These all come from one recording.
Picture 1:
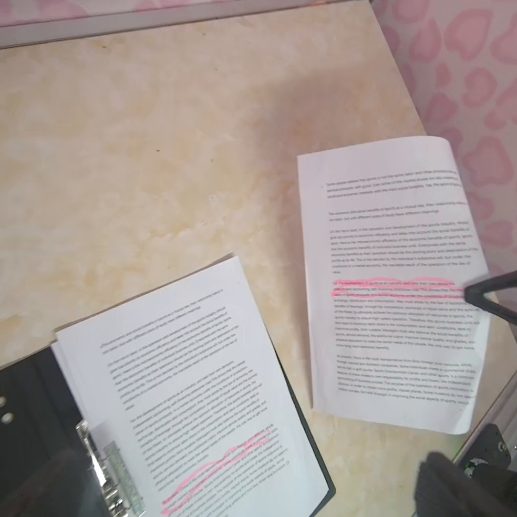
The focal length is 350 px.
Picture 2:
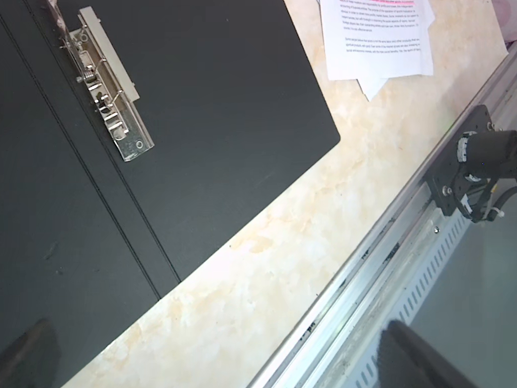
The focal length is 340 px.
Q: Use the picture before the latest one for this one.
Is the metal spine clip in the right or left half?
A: Left
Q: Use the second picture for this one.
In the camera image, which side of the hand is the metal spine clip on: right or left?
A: Left
